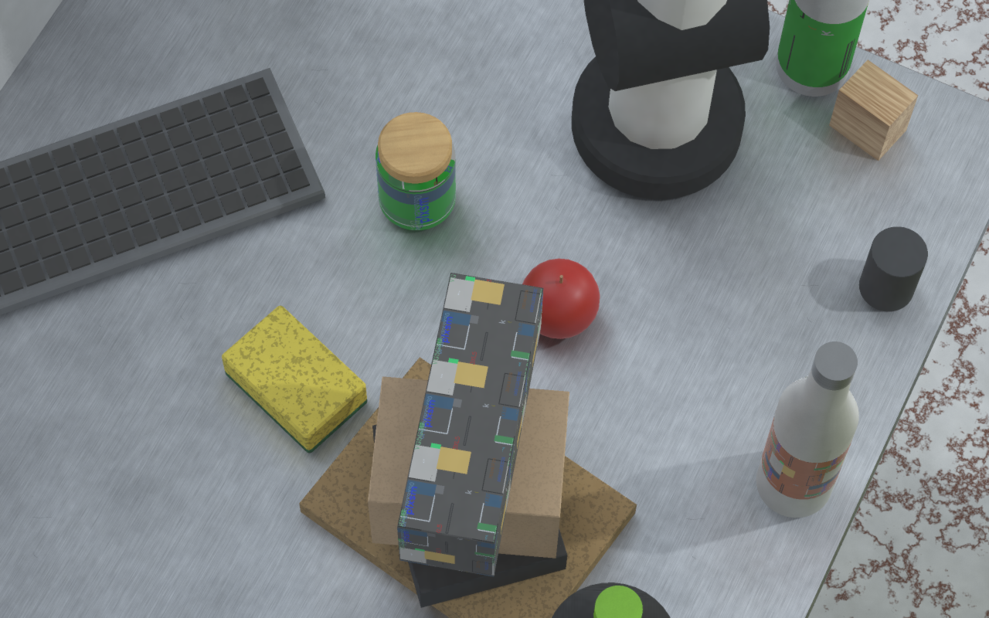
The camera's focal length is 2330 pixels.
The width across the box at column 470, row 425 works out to seven centimetres.
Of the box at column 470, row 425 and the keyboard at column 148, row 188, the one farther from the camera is the keyboard.
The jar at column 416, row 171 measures six centimetres across.
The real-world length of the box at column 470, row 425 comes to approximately twenty-one centimetres.
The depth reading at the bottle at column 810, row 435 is one hundred sixty-nine centimetres.
